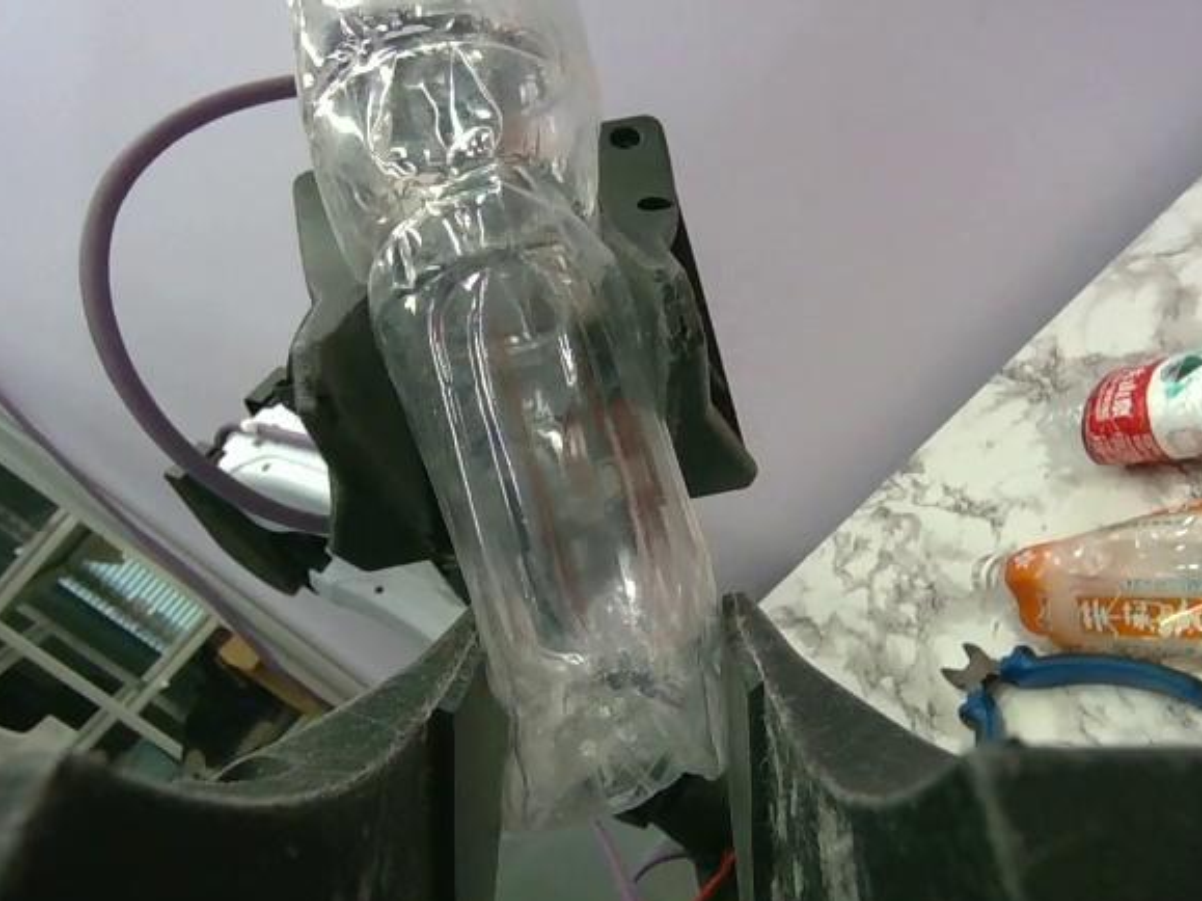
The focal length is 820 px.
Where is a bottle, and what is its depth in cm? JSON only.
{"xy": [453, 108], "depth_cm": 14.1}
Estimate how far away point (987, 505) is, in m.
0.615
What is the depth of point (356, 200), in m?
0.143
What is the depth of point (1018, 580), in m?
0.457
